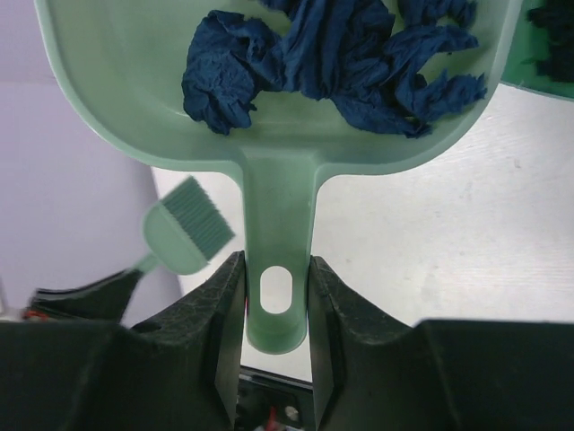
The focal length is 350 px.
Swinging the camera right or left would put the green brush @ (186, 231) farther from the centre of view. Which is it? Answer: right
Does the green dustpan @ (117, 53) fail to be farther from the camera than the green brush @ (186, 231)? Answer: yes
Moving your eyes upward from the bottom of the picture, which do you hit first: the green dustpan @ (117, 53) or the green brush @ (186, 231)? Answer: the green brush
Does the green dustpan @ (117, 53) fail to be nearer the lens than the green brush @ (186, 231)? Answer: no
Would panning the wrist camera slightly left bring the green brush @ (186, 231) nearer the image centre? Answer: yes
